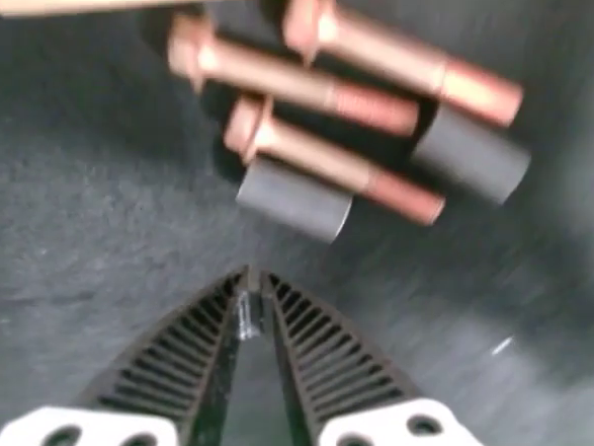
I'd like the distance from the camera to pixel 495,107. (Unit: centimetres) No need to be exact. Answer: 13 centimetres
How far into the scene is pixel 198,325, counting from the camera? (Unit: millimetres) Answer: 103 millimetres
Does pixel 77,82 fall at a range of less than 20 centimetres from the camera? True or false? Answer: true
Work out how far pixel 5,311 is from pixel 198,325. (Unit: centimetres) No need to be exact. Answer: 11 centimetres
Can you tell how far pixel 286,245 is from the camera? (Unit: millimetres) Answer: 160 millimetres
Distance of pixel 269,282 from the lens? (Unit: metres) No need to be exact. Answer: 0.12 metres
